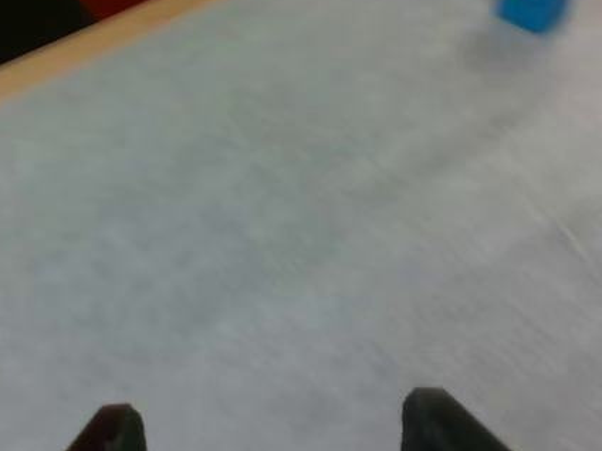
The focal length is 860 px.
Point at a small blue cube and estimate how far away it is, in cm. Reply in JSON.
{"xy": [533, 6], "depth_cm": 61.6}
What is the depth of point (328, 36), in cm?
64.4
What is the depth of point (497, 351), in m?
0.463
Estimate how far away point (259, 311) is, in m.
0.489
